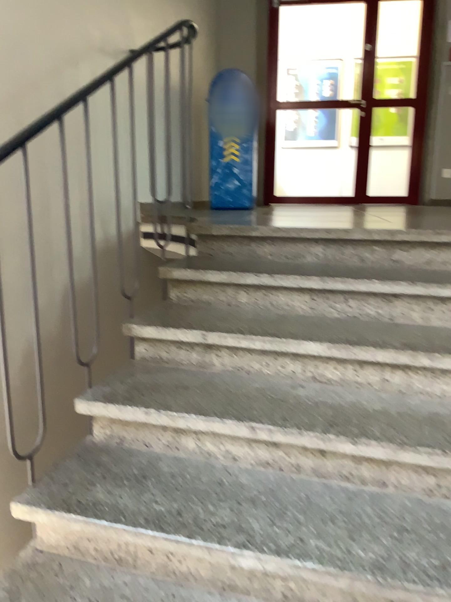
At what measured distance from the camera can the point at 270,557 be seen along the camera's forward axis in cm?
115

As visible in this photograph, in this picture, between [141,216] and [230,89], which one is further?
[230,89]

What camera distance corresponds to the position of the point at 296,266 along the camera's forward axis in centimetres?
211

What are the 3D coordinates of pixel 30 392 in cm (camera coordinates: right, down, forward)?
(-74, 37, 189)

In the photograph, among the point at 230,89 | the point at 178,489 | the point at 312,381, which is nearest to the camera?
the point at 178,489

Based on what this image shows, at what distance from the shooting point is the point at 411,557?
112 centimetres

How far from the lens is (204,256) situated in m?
2.30

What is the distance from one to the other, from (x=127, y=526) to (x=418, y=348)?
1024mm

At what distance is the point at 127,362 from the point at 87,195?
0.75 meters

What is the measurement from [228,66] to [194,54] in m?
0.32

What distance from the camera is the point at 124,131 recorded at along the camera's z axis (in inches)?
109

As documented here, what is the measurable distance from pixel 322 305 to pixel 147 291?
1.23 metres

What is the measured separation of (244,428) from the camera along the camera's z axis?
1.43 meters

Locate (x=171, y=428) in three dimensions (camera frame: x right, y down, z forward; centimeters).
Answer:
(-16, 41, 152)

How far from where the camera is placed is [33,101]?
185 centimetres

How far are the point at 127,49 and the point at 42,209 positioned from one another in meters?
1.24

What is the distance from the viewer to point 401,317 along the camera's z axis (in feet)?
5.85

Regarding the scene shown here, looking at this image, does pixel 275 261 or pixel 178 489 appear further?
pixel 275 261

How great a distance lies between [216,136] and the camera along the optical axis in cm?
419

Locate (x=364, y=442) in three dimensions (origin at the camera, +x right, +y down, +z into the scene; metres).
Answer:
(0.38, 0.40, 1.36)

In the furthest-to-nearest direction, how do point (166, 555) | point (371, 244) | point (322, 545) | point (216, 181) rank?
point (216, 181), point (371, 244), point (166, 555), point (322, 545)

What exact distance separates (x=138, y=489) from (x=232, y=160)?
10.5ft

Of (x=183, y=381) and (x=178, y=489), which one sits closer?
(x=178, y=489)
